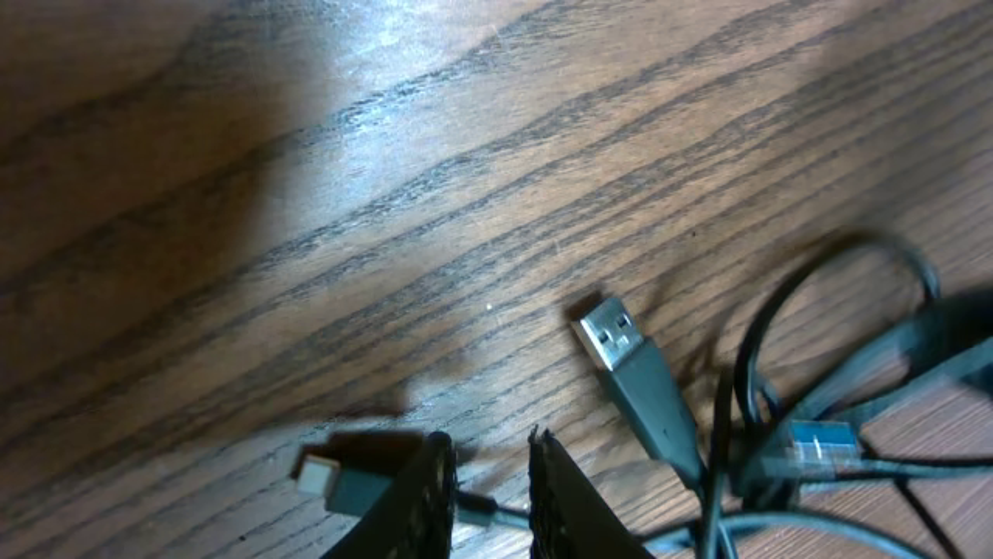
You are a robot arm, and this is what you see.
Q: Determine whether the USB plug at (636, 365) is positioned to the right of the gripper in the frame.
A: Yes.
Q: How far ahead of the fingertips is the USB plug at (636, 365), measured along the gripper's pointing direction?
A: 20 mm or so.
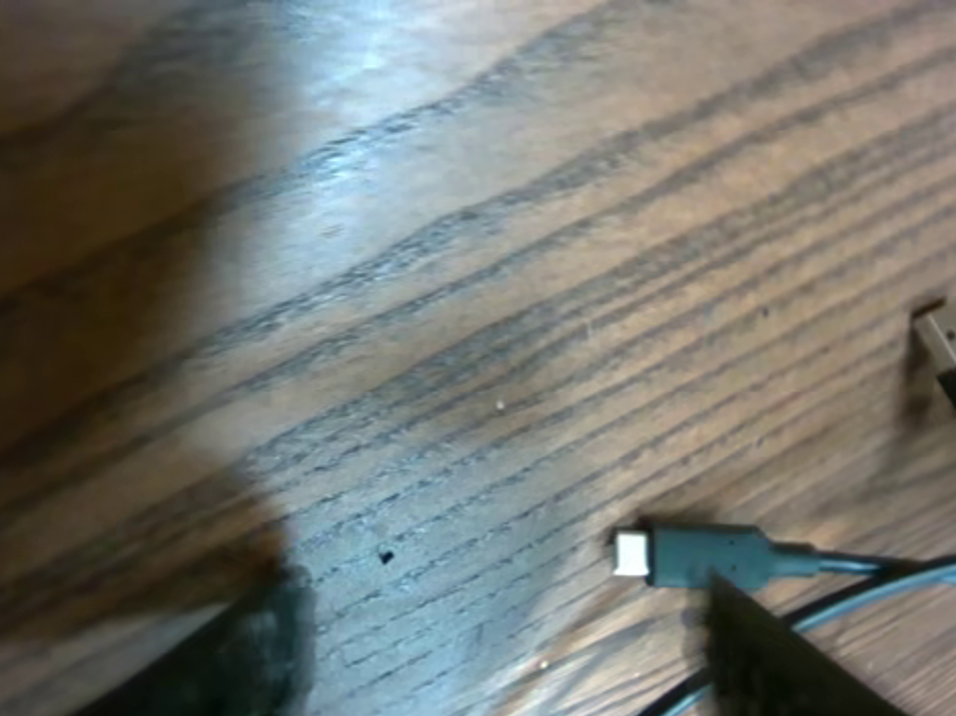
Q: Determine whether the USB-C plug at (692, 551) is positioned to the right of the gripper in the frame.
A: Yes.
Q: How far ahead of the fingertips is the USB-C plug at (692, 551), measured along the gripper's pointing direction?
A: 31 mm or so.
